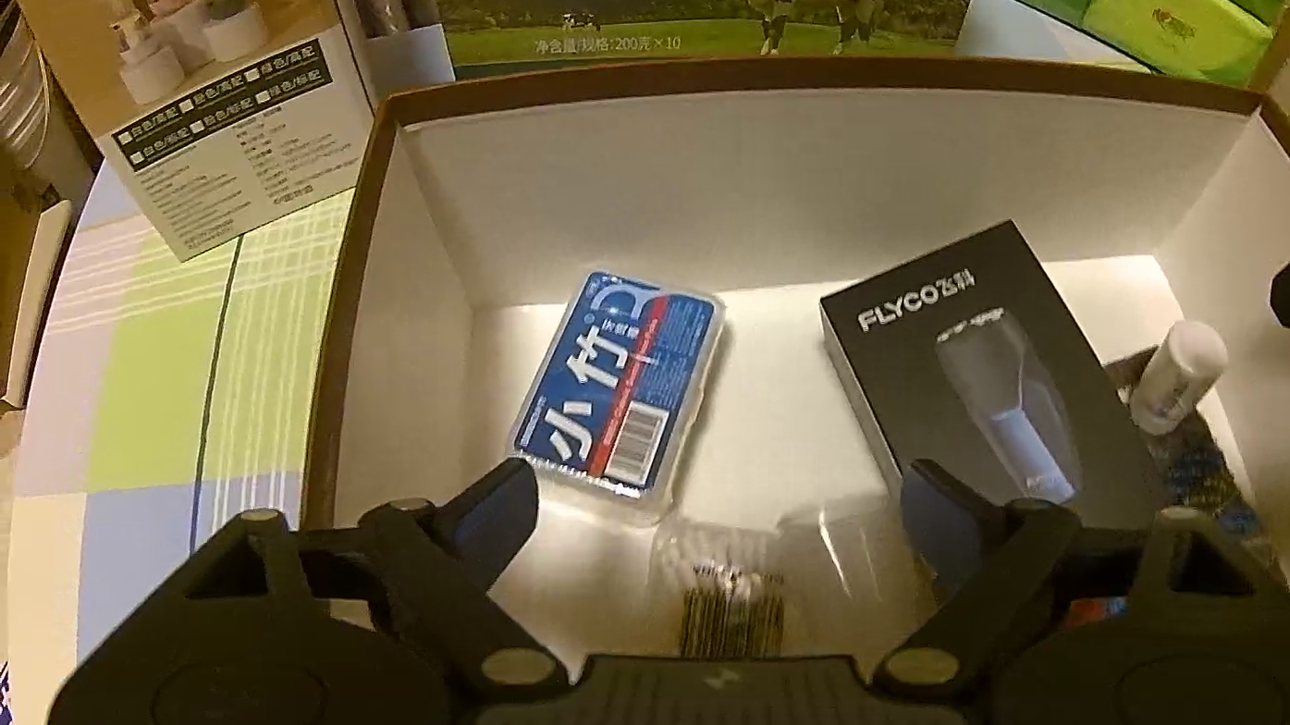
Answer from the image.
To centre the small white bottle at (x=1180, y=376) in the photo, should the camera be panned right or left? Answer in JSON. -> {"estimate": "right"}
Which one, the small white bottle at (x=1180, y=376) or the blue card pack, is not the leftmost of the two? Answer in JSON. -> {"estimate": "the small white bottle"}
Which direction, right or left as seen in the image, should the patterned packet at (x=1203, y=483) be nudged to get it closer to the blue card pack? Answer in JSON. -> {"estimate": "left"}
